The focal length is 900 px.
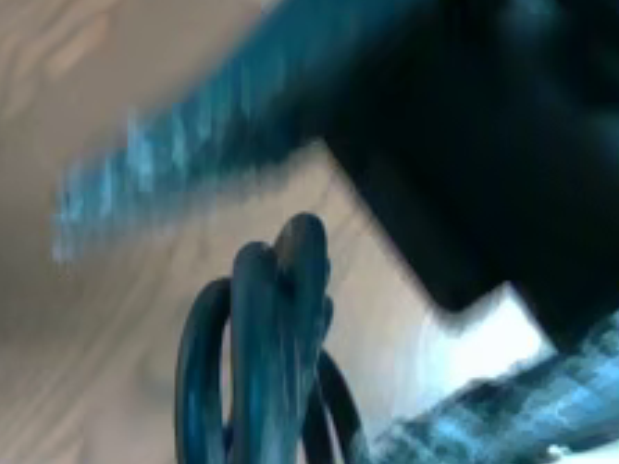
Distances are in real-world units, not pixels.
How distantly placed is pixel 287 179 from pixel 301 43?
2.005ft

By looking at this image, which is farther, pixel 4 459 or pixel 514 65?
pixel 4 459

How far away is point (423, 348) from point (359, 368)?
2.72 inches

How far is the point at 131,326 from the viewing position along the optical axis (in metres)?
0.591

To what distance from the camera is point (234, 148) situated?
16.4 centimetres

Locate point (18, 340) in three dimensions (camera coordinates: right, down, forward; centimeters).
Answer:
(-17.9, 6.6, 54.4)

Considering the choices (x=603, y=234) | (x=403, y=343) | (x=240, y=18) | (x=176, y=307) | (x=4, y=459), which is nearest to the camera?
(x=603, y=234)

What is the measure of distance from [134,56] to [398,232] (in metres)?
0.660

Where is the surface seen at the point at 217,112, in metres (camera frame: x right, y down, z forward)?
(-0.016, -0.021, 0.160)

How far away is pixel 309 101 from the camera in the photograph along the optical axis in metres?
0.164

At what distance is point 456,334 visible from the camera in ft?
2.392

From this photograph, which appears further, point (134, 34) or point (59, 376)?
point (134, 34)

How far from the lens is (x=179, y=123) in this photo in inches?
6.34

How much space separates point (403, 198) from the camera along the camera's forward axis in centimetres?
16.3

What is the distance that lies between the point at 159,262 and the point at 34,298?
10.0cm

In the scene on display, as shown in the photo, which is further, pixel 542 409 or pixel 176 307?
pixel 176 307

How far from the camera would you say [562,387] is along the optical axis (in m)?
0.169

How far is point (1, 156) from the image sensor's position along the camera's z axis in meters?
0.637

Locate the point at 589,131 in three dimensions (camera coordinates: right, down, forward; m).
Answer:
(0.048, -0.017, 0.156)

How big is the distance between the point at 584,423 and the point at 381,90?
72 mm

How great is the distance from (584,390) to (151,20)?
2.393ft

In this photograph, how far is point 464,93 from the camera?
15.9cm

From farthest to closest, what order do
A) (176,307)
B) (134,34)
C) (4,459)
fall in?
(134,34) → (176,307) → (4,459)
